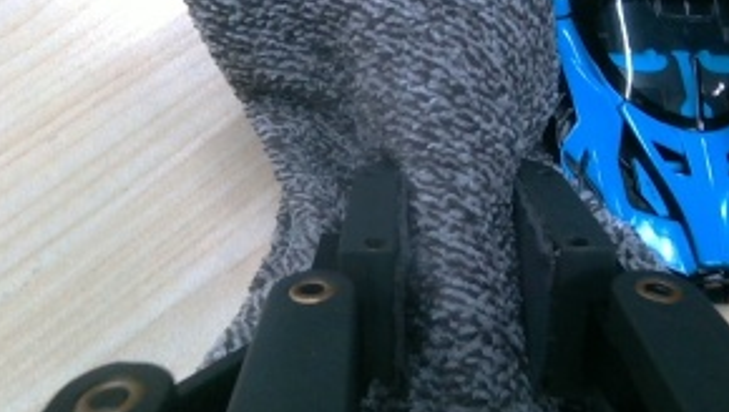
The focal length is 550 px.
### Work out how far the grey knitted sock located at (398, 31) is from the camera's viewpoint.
8.1 cm.

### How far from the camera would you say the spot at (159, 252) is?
12.9 cm.

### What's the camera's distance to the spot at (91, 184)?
13.7 cm.

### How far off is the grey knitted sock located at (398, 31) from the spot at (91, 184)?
9.3 cm.

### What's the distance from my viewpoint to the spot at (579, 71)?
11.9 cm.

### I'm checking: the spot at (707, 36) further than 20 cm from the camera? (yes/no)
No.

